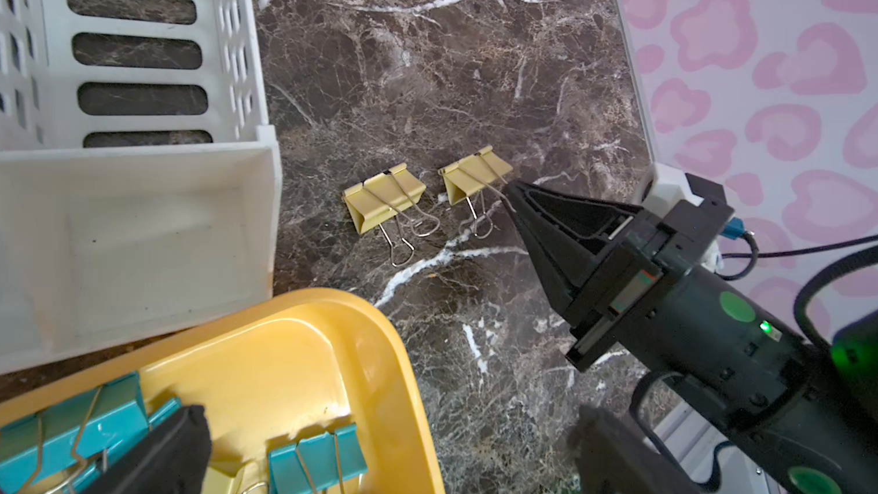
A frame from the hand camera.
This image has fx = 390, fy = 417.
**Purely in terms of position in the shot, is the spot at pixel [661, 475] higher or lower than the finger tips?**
The spot at pixel [661, 475] is lower in the shot.

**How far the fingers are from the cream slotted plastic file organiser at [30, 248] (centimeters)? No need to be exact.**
Around 14 centimeters, I'd say.

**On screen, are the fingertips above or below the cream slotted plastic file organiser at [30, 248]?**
The fingertips appear below the cream slotted plastic file organiser at [30, 248] in the image.

